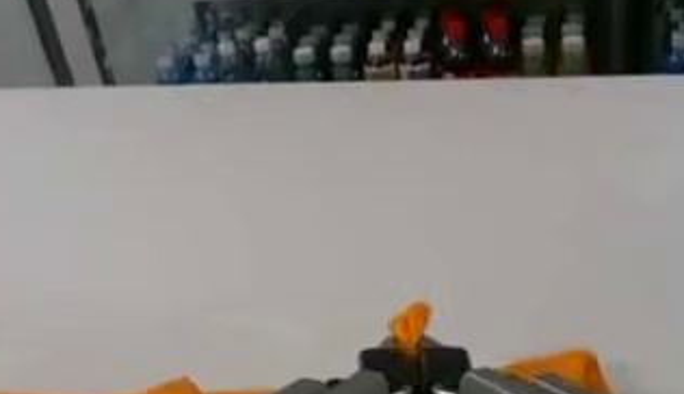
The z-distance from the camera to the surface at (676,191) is 390 millimetres.
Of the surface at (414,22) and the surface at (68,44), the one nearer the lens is the surface at (414,22).
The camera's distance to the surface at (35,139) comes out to 589 millimetres.
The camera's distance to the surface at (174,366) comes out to 329 millimetres.
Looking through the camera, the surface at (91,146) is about 560 millimetres away.
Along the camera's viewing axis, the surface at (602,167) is 423 millimetres out.
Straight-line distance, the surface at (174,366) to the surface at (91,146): 282 millimetres.
